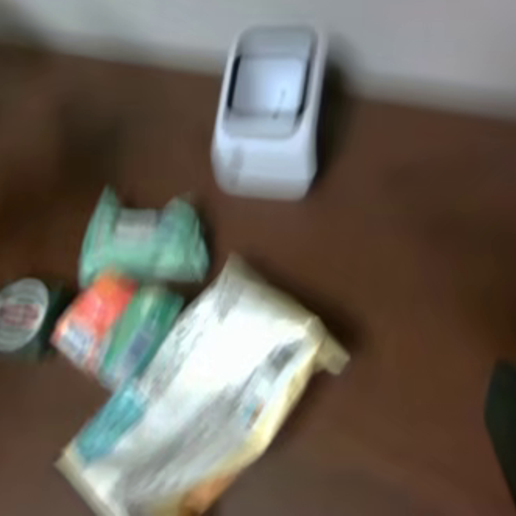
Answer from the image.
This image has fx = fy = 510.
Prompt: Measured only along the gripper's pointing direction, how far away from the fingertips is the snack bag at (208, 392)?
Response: about 21.1 cm

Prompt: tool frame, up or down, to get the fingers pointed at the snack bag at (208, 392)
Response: down

